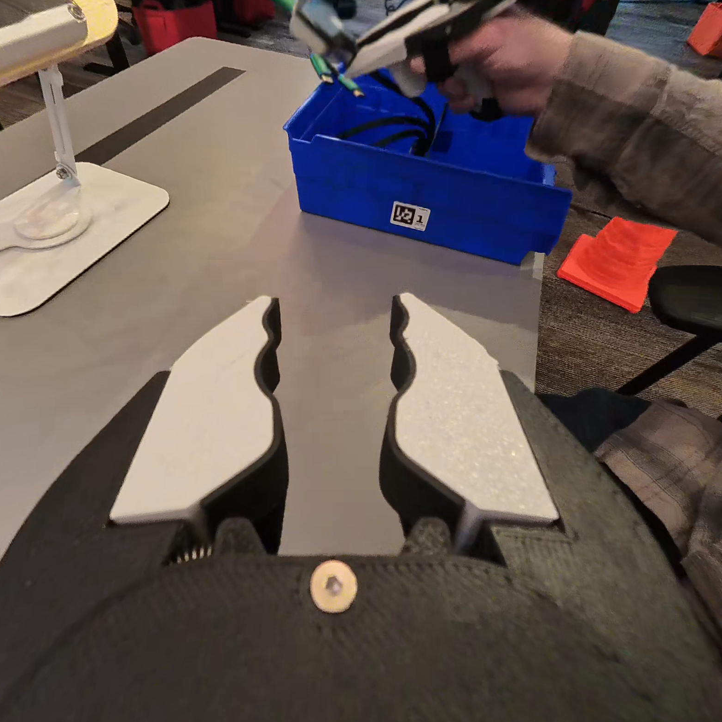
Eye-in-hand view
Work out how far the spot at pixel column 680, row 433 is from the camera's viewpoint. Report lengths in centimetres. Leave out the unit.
32.9
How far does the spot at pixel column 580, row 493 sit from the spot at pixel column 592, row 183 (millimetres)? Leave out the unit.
418
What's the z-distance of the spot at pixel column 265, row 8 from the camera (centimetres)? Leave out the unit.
268.7
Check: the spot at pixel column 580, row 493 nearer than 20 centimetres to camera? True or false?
True
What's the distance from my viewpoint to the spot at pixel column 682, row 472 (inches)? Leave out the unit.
12.2
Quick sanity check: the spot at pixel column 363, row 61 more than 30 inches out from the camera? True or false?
False
